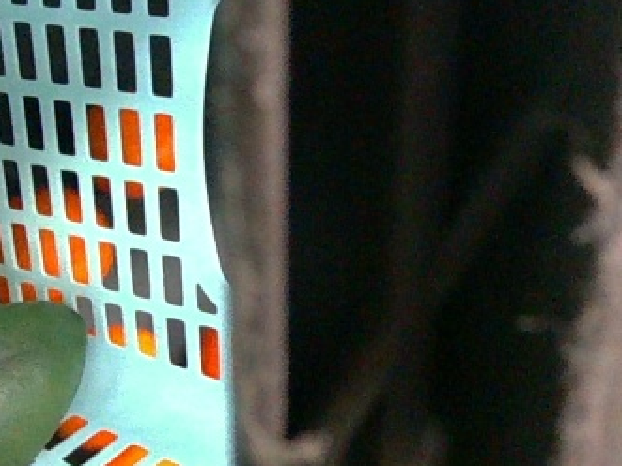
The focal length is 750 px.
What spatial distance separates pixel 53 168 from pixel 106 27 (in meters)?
0.063

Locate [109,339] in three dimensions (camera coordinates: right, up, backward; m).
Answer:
(-0.084, -0.044, -0.318)

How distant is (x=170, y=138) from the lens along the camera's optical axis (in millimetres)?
270

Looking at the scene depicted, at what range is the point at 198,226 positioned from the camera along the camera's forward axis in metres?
0.280

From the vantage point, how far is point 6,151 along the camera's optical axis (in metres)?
0.301

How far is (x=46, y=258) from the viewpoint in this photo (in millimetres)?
314

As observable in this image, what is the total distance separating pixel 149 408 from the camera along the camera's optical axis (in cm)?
30.6

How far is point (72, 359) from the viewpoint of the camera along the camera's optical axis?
0.291m

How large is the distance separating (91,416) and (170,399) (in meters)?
0.032

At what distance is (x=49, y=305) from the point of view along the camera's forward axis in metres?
0.294

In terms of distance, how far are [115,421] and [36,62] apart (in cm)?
14.2

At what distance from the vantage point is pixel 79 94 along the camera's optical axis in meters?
0.277

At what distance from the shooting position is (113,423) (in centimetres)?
30.2

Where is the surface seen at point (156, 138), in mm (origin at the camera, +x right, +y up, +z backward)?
(-55, 34, -273)

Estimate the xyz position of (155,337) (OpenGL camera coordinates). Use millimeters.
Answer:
(-63, -42, -309)
